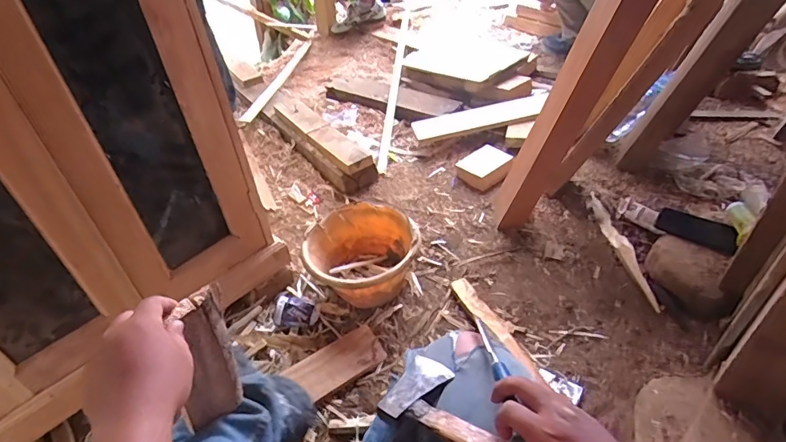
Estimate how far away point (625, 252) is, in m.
1.10
